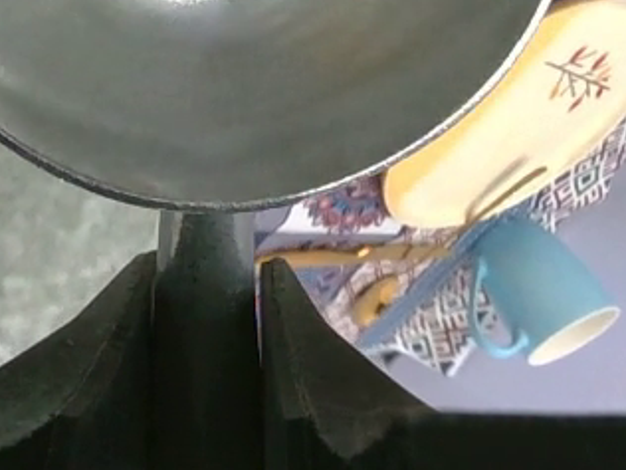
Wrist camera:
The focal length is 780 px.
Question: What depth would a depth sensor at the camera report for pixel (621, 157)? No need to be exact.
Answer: 680 mm.

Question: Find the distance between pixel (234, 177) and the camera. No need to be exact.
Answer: 103 mm.

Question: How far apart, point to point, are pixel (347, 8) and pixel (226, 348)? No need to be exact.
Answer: 50 mm.

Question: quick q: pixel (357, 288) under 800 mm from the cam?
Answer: Yes.

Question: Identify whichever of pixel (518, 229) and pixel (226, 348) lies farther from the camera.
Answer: Pixel (518, 229).

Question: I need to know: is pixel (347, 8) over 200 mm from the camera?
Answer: No.

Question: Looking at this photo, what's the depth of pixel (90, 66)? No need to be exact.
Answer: 104 mm.

